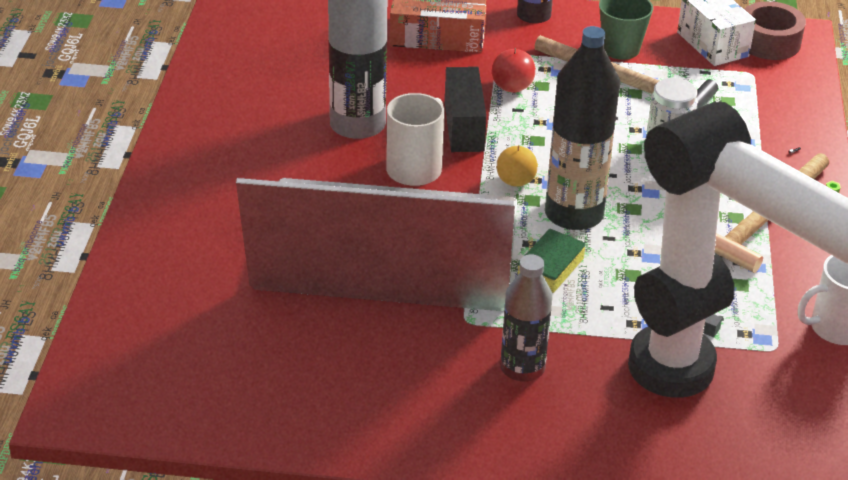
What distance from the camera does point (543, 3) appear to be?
278.0 centimetres

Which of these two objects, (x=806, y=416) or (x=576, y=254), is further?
(x=576, y=254)

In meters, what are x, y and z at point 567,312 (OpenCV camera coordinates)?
(0.196, 0.099, 2.241)

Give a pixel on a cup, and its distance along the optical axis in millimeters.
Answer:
(624, 26), 2669 millimeters

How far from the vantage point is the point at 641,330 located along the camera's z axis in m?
2.167

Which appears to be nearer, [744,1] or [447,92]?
[447,92]

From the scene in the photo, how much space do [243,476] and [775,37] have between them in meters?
1.229

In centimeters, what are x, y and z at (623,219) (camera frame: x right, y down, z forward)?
(29.2, -3.0, 239.9)

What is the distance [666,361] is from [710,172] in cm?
31.0

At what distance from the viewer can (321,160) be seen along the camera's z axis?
249.1cm

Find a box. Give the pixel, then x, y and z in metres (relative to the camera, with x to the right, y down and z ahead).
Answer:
[438,24], at (0.024, -0.355, 2.700)

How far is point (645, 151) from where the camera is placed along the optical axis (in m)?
1.954

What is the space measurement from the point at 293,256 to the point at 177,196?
0.306 metres

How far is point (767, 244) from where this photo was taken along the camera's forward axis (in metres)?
2.363

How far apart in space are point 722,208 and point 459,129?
412mm

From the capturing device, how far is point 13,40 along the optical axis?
439.9cm

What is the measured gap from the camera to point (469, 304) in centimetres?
223.3

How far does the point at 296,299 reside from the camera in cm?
224.8

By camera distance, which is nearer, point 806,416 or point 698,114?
point 698,114
